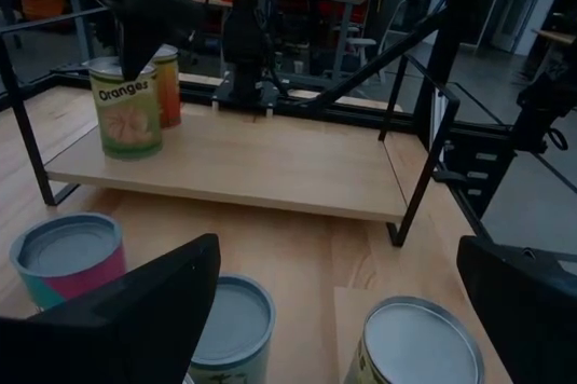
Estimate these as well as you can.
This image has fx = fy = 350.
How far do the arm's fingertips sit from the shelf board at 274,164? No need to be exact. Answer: 13 inches
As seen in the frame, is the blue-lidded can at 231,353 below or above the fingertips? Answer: below
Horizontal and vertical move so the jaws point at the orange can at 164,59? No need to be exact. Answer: 8 inches left, 3 inches up
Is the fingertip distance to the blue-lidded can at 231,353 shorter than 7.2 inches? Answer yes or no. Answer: yes
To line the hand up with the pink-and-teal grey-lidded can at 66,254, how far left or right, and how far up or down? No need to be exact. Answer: 7 inches left, 3 inches down
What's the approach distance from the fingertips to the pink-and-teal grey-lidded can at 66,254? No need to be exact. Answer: 4 inches
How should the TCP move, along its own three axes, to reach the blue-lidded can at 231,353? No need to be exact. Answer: 2 inches left, 3 inches down, 2 inches forward
